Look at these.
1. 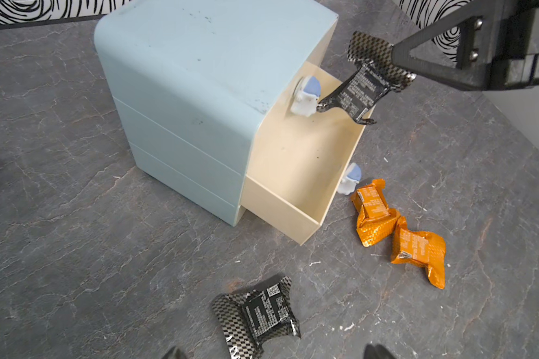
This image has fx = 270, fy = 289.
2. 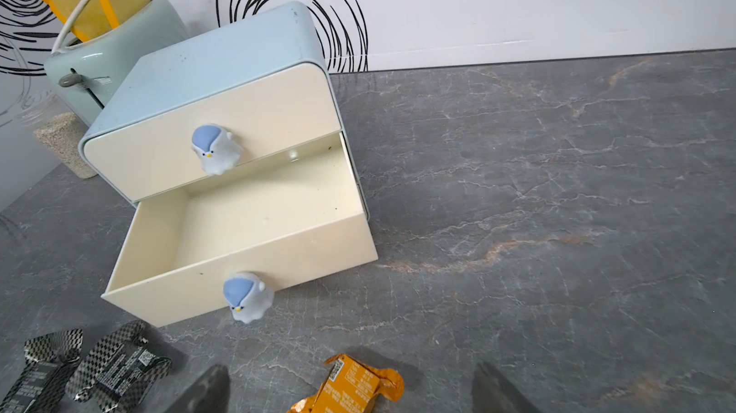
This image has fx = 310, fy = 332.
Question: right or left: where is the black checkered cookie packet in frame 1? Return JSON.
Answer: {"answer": "right"}

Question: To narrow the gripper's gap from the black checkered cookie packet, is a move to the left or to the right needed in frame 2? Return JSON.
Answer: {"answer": "left"}

